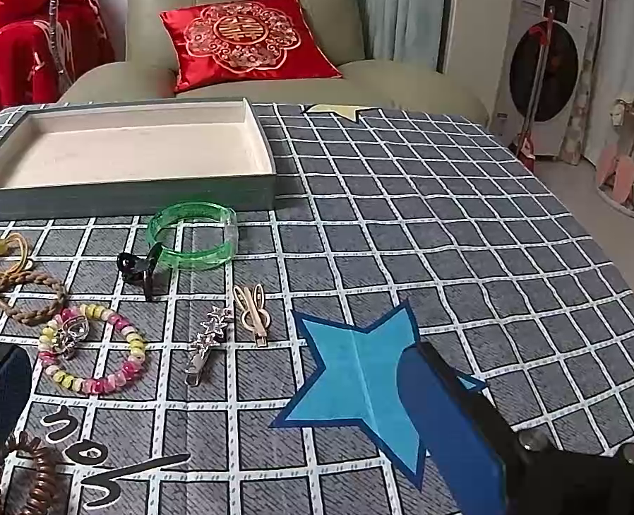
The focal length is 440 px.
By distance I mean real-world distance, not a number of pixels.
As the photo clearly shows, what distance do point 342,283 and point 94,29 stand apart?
1.50 m

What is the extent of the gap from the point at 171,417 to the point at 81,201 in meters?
0.21

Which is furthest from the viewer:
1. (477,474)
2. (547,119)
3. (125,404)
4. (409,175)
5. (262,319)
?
(547,119)

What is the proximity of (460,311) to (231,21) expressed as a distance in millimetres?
1018

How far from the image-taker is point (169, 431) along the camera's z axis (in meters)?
0.20

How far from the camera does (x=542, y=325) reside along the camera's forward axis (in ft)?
1.01

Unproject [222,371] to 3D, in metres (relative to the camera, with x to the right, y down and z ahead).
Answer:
(-0.053, 0.067, 0.243)

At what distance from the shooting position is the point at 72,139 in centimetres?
45.0

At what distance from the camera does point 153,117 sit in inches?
19.30

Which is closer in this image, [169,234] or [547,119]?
[169,234]

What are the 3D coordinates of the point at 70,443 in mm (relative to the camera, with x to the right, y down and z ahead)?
(-122, 101, 185)

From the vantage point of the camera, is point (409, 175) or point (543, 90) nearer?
point (409, 175)

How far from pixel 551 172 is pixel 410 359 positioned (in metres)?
2.30

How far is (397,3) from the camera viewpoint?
1217 mm

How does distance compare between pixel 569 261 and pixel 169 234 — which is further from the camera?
pixel 569 261

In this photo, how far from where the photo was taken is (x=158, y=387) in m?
0.22

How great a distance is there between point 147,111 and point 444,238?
0.38m

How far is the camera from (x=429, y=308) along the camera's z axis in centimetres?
30.8

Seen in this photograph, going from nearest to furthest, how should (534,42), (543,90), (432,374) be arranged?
(432,374), (534,42), (543,90)

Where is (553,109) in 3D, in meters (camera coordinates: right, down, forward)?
(1.206, -0.670, 1.829)

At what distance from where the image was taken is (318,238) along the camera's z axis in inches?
14.05

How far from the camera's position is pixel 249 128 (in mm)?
500

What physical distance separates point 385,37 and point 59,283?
4.483ft
